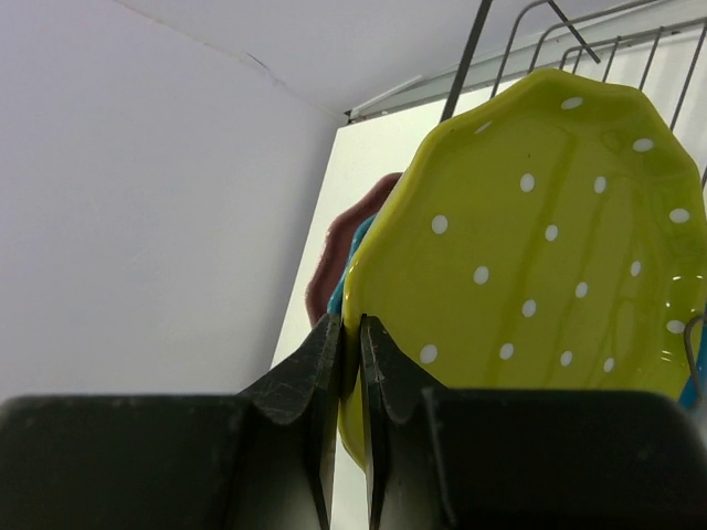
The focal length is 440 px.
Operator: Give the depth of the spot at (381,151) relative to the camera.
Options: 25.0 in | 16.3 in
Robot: 25.0 in
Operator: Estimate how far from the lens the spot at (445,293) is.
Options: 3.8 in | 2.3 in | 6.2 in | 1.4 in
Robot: 6.2 in
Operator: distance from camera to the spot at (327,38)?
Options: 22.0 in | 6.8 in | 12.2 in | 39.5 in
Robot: 22.0 in
